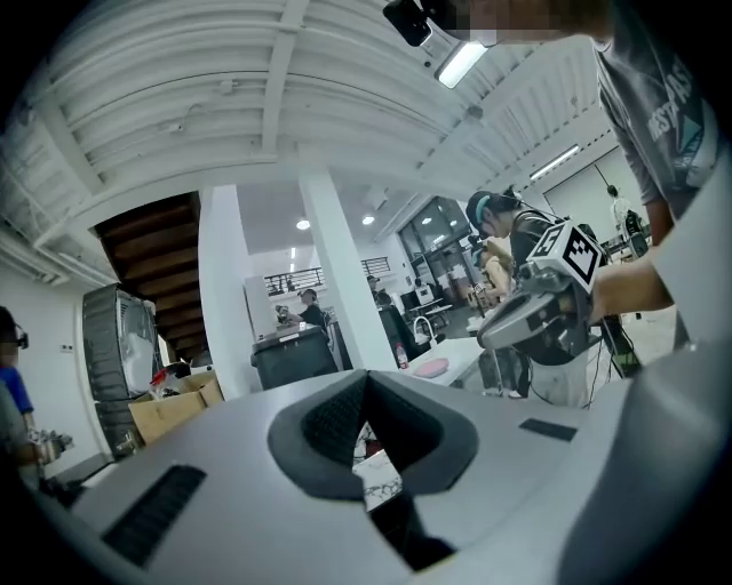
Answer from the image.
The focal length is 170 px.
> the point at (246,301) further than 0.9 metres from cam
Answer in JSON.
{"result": true}
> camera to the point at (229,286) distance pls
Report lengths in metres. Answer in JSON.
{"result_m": 1.31}
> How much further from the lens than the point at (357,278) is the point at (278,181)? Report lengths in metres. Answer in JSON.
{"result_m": 0.18}
